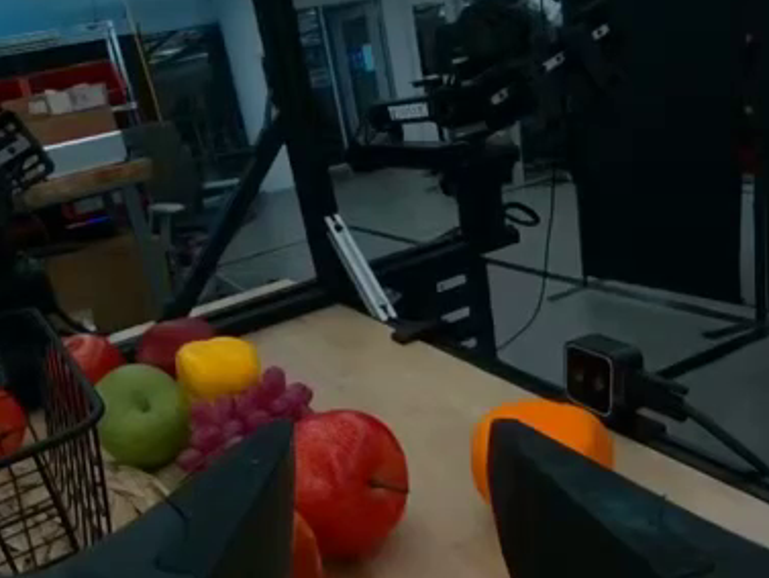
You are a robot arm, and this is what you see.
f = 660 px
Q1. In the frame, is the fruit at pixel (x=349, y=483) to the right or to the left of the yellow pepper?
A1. Right.

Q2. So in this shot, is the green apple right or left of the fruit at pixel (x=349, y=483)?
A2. Left.

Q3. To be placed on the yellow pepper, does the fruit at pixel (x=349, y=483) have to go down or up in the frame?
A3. Up.

